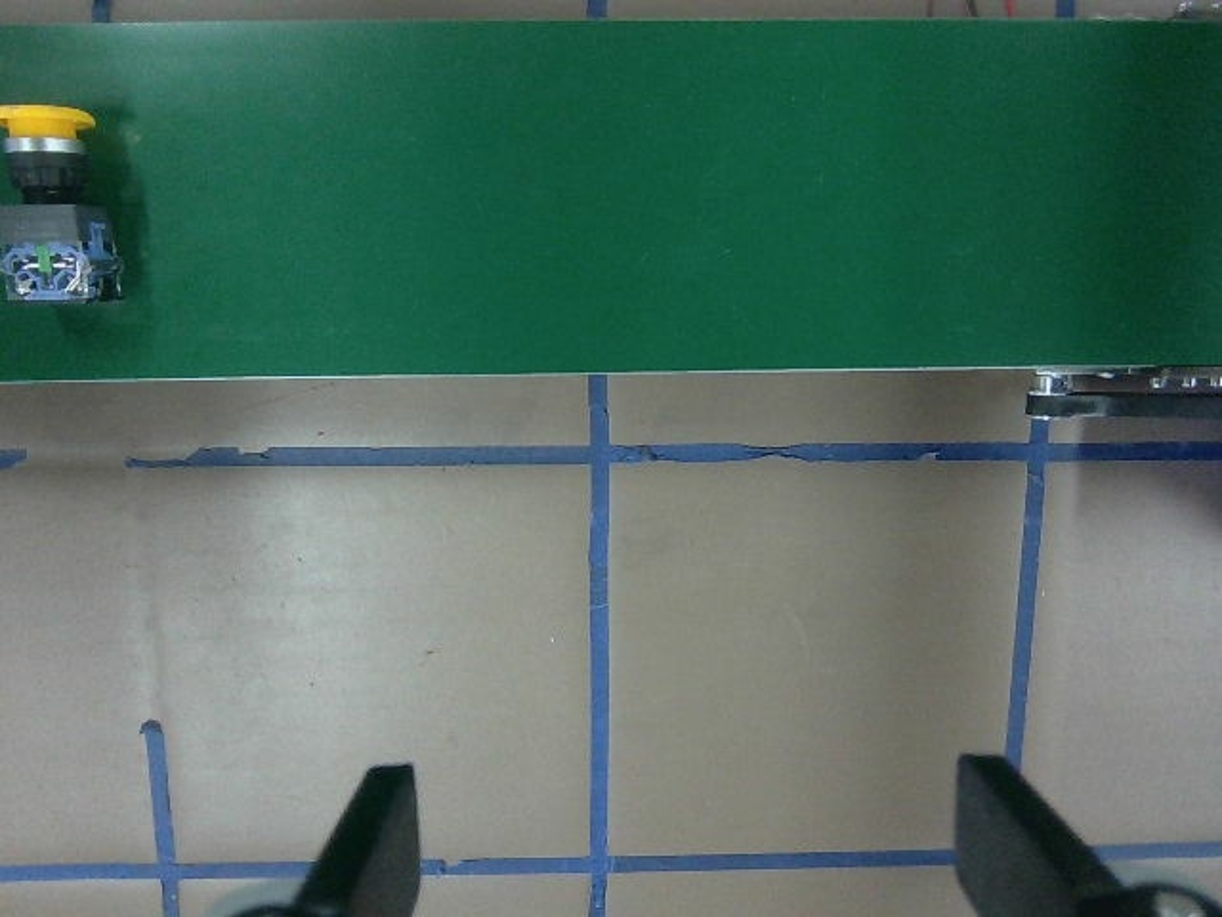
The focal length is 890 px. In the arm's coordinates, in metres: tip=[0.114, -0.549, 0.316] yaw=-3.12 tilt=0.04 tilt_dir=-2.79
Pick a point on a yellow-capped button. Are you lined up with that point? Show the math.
Yellow-capped button: at (62, 123)
Going straight down, the gripper lands at: (620, 514)
Gap right in the image ≈ -0.229 m
Gap up in the image ≈ 0.181 m
Image right, in the arm's axes = (cos(yaw), sin(yaw)) = (cos(-3.12), sin(-3.12)) = (-1.000, -0.022)
Image up, in the arm's axes = (-sin(yaw), cos(yaw)) = (0.022, -1.000)
Move = gap right * image right + gap up * image up = -0.229 * (-1.000, -0.022) + 0.181 * (0.022, -1.000) = (0.233, -0.176) m
Target = tip + move = (0.114, -0.549) + (0.233, -0.176) = (0.347, -0.725) m
Length of the move = sqrt(0.233^2 + (-0.176)^2) = 0.292 m
Lined up (within 0.02 m)? 0.292 >= 0.02, so no
